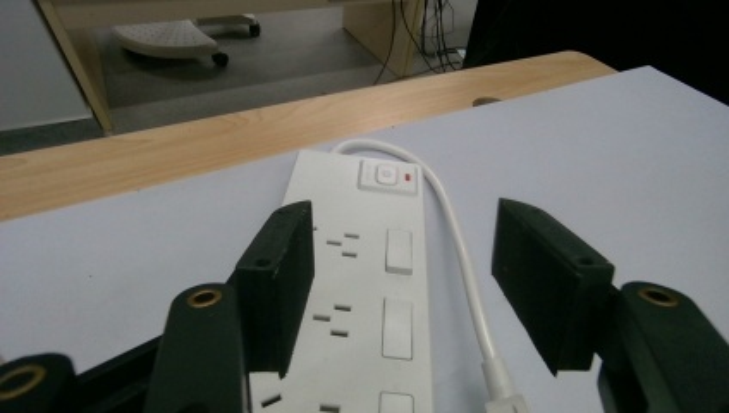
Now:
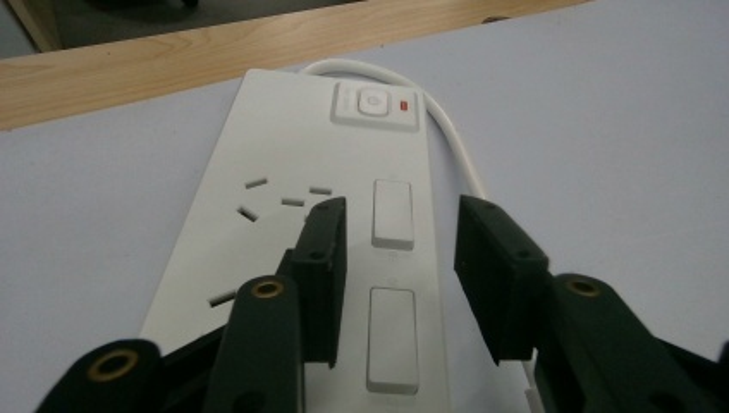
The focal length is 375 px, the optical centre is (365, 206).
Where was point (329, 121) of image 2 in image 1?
[356, 188]
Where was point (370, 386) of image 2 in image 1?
[383, 355]
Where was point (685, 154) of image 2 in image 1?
[622, 212]
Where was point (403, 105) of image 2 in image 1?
[407, 177]
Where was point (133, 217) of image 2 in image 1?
[222, 251]
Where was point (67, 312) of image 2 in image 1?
hidden
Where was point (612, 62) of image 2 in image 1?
[573, 138]
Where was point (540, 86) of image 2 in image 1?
[514, 158]
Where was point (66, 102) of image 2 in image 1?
[162, 167]
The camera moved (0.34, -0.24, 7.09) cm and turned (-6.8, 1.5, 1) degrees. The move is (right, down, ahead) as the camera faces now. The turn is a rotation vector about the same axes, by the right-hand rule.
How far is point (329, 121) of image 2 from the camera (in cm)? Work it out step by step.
Same point in image 1: (356, 188)
Lens distortion: small
With the camera's turn undone = (356, 188) rotated by (6.8, -1.5, -1) degrees = (345, 143)
Shift in y = 143 - 121 = 22 px
Pixels from centre = 143 - 206 = -63 px
Depth = (focal length * move down - pixels from centre * move ahead) / shift = (375 * (-0.24) - (-63) * 7.09) / 22 = (-90 - (-446.67)) / 22 = 356.67 / 22 = 16.2 cm
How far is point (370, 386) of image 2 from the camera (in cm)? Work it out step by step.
Same point in image 1: (383, 355)
Lens distortion: small
With the camera's turn undone = (383, 355) rotated by (6.8, -1.5, -1) degrees = (375, 305)
Shift in y = 305 - 386 = -81 px
Pixels from centre = 305 - 206 = 99 px
Depth = (focal length * move down - pixels from centre * move ahead) / shift = (375 * (-0.24) - 99 * 7.09) / (-81) = (-90 - 701.91) / (-81) = -791.91 / (-81) = 9.8 cm
